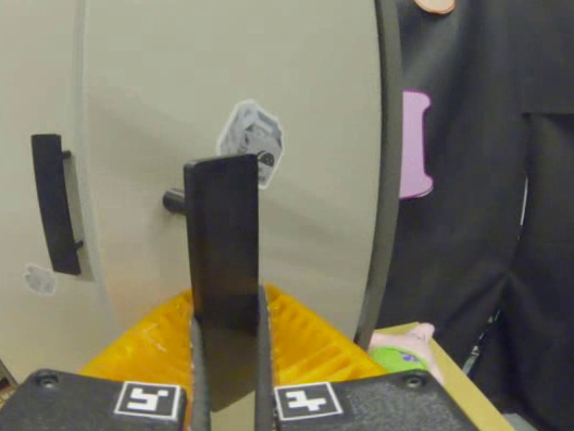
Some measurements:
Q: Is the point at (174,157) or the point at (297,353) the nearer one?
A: point at (297,353)
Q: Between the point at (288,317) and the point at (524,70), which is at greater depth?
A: point at (524,70)
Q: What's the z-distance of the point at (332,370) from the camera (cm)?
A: 8.9
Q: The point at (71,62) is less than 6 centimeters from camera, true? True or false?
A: false
